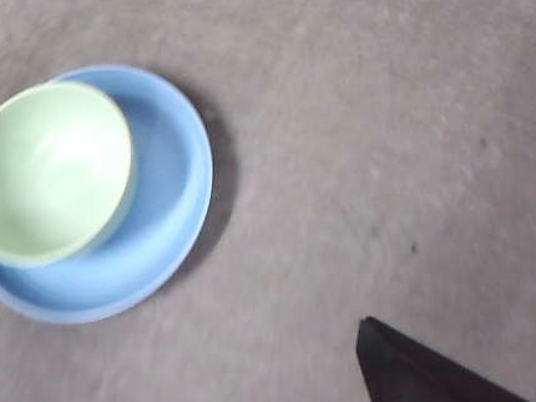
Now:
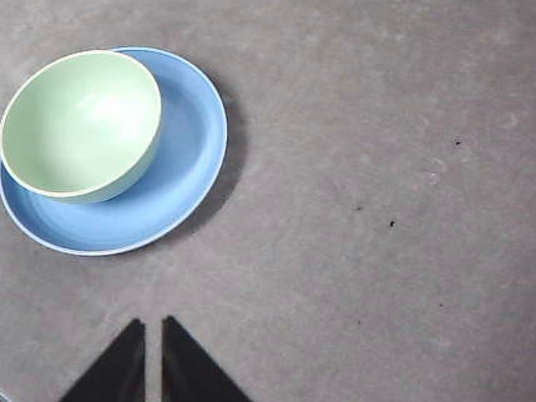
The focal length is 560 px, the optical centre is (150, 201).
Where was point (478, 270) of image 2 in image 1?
[519, 297]
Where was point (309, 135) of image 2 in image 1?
[308, 148]
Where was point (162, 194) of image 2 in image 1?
[150, 235]
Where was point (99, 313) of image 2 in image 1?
[96, 380]
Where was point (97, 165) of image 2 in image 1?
[75, 208]
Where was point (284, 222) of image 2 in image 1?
[290, 257]
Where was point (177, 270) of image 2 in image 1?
[176, 323]
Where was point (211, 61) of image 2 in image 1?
[187, 70]
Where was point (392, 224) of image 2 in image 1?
[414, 249]
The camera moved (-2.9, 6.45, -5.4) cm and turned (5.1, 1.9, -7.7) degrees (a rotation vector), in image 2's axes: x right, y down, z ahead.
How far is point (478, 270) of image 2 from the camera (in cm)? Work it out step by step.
Same point in image 1: (519, 297)
Lens distortion: small
With the camera's turn undone = (519, 297) rotated by (-5.1, -1.9, 7.7) degrees = (482, 394)
Shift in y = 394 − 270 = 124 px
Pixels from centre = 394 − 201 = 193 px
Depth = (focal length × move down − pixels from centre × move ahead) / shift = (560 × 6.45 − 193 × (-5.4)) / 124 = (3612 − (-1042.2)) / 124 = 4654.2 / 124 = 37.5 cm
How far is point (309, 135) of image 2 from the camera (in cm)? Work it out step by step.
Same point in image 1: (308, 148)
Lens distortion: small
With the camera's turn undone = (308, 148) rotated by (-5.1, -1.9, 7.7) degrees = (290, 218)
Shift in y = 218 − 135 = 83 px
Pixels from centre = 218 − 201 = 17 px
Depth = (focal length × move down − pixels from centre × move ahead) / shift = (560 × 6.45 − 17 × (-5.4)) / 83 = (3612 − (-91.8)) / 83 = 3703.8 / 83 = 44.6 cm
